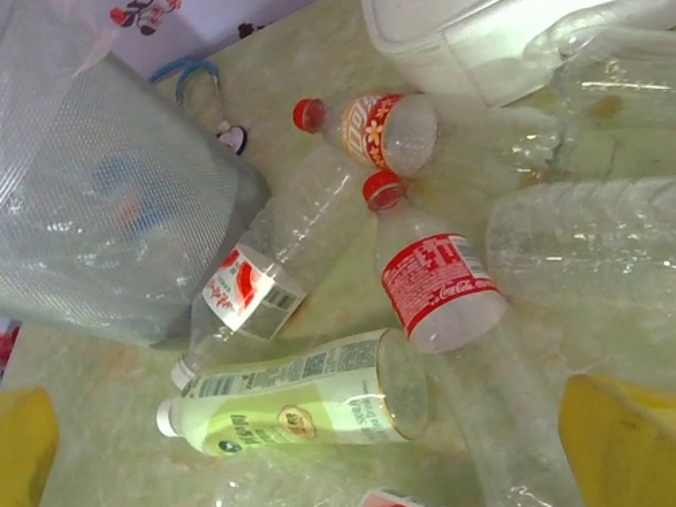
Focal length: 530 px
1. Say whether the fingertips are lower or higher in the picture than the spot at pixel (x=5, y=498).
Higher.
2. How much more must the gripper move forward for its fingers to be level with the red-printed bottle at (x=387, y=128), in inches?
11.7in.
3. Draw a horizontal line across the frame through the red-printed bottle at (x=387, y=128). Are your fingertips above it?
No.
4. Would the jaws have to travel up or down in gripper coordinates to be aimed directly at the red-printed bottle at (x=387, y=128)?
Down.
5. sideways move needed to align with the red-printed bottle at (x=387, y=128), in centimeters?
6.4cm to the right.
